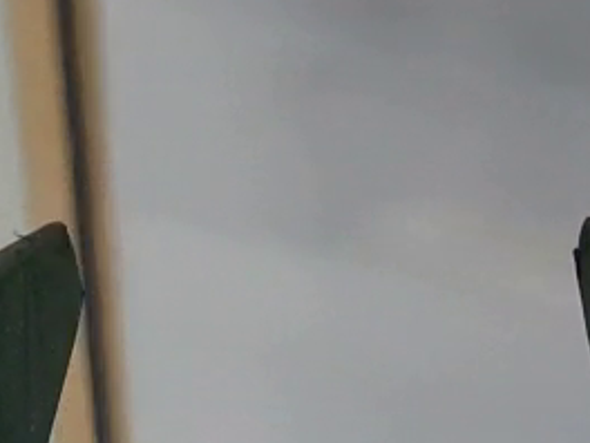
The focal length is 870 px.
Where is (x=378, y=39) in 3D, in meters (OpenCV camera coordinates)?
(0.022, -0.048, 0.225)

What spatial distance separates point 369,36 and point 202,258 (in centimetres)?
8.7

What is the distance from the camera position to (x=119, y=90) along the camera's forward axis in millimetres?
260

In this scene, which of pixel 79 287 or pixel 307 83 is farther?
pixel 307 83

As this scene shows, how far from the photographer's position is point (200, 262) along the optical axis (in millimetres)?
269

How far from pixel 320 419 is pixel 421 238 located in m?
0.069

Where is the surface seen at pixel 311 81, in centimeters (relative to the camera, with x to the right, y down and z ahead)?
(0.4, -3.9, 23.5)

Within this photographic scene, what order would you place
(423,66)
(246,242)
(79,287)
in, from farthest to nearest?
(246,242) > (423,66) > (79,287)

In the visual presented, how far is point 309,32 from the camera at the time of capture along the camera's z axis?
230 millimetres

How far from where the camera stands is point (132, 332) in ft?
0.947

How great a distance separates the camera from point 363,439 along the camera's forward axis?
27.0 cm

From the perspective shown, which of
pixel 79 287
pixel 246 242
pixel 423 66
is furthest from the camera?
pixel 246 242

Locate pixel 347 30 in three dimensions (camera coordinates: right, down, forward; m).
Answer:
(0.014, -0.051, 0.227)

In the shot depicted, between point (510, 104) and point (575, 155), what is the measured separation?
0.021 meters

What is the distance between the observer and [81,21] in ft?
0.840

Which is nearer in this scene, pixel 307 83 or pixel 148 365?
pixel 307 83

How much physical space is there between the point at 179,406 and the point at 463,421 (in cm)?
9.2

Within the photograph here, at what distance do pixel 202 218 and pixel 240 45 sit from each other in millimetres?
55

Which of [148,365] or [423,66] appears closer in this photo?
[423,66]

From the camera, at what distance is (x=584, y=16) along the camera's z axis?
0.678 feet

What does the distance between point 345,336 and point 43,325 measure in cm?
13.9

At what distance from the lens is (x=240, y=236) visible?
0.853 feet

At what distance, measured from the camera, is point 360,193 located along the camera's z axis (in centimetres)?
24.2
